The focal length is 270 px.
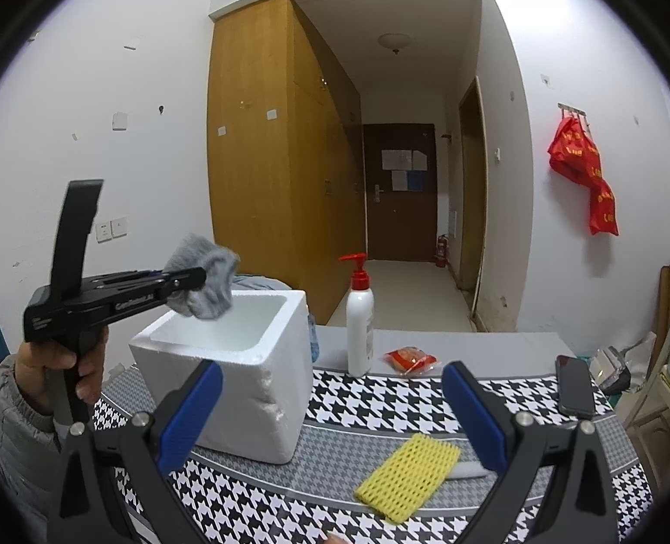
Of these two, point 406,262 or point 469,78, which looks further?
point 406,262

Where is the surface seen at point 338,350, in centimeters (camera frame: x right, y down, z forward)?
(0.7, 14.9, 49.4)

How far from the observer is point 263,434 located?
0.749 feet

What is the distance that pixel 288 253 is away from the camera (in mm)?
1513

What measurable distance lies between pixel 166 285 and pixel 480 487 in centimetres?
37.2

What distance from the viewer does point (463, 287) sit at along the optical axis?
2.64 m

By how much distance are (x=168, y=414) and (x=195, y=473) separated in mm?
277

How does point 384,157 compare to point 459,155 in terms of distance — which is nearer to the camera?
point 459,155

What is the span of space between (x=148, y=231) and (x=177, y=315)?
1.11 metres

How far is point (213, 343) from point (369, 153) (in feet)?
12.13

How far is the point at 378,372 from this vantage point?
1.382ft

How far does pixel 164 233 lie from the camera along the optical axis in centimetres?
119.6

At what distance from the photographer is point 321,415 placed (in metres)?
0.33

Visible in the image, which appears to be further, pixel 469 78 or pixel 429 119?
pixel 429 119

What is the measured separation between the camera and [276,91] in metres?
1.23

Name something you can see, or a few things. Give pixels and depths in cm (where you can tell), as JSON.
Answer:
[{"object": "open white foam box", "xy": [243, 380], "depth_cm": 20.8}, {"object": "white pump bottle", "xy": [358, 328], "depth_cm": 38.5}, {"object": "black phone", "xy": [574, 386]}, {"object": "yellow foam net", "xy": [409, 477]}, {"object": "grey cloth", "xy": [206, 278], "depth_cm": 23.5}, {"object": "red snack packet", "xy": [410, 360], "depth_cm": 41.0}]

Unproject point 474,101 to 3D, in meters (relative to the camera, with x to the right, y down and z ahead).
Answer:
(1.196, -1.490, 1.710)

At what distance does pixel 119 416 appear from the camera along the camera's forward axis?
27.9cm
